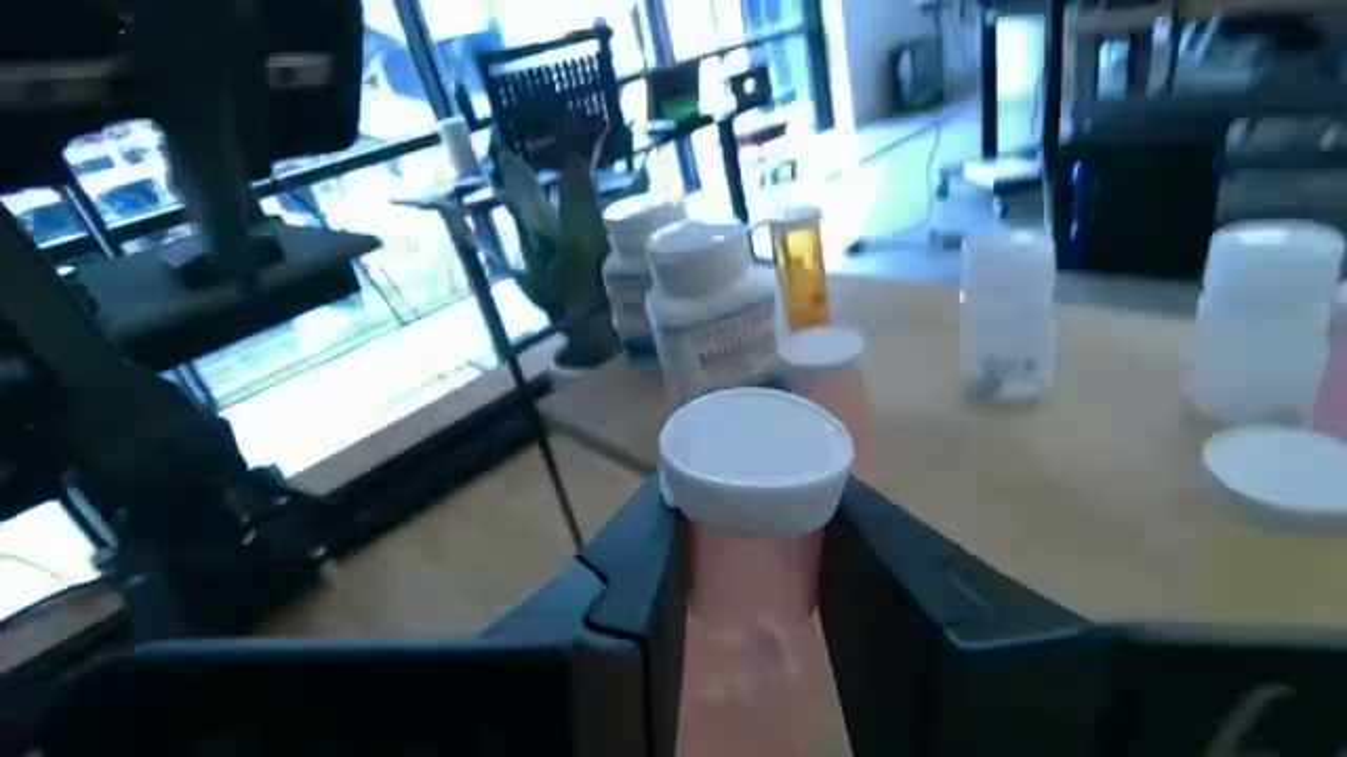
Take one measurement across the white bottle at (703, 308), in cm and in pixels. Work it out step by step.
Physical size ≈ 5.0 cm
Opposite edges: (651, 319), (775, 294)
Apparent size = sqrt((775 - 651)^2 + (319 - 294)^2) = 126 px
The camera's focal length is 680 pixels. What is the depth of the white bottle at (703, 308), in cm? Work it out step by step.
Distance from the camera = focal length * physical size / apparent size = 680 * 5.0 / 126 = 27.0 cm
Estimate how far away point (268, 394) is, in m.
3.236
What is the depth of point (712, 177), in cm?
398.2
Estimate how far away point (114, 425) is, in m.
0.412
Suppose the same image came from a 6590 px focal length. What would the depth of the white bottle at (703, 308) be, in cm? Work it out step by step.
Distance from the camera = focal length * physical size / apparent size = 6590 * 5.0 / 126 = 261.5 cm
